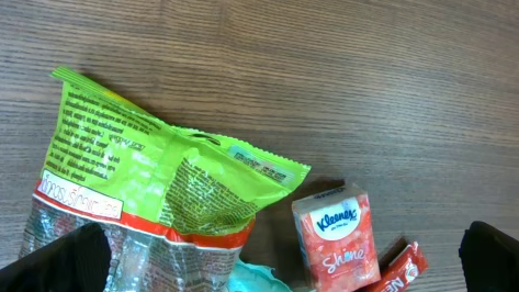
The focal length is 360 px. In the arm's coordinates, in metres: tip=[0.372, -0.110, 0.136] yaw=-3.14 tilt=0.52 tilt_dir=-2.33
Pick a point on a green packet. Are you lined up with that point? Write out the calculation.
Green packet: pixel (172, 181)
Spot straight below the gripper: (212, 159)
Gap right in the image ≈ -0.022 m
Gap up in the image ≈ -0.009 m
Image right, in the arm's axes = (cos(yaw), sin(yaw)) = (cos(-3.14), sin(-3.14)) = (-1.000, -0.002)
Image up, in the arm's axes = (-sin(yaw), cos(yaw)) = (0.002, -1.000)
Move = gap right × image right + gap up × image up = -0.022 × (-1.000, -0.002) + (-0.009) × (0.002, -1.000) = (0.022, 0.009) m
New position = tip + move = (0.372, -0.110) + (0.022, 0.009) = (0.394, -0.101) m
Distance to move = √(0.022² + 0.009²) = 0.024 m
Lined up (within 0.02 m)? 0.024 ≥ 0.02, so no
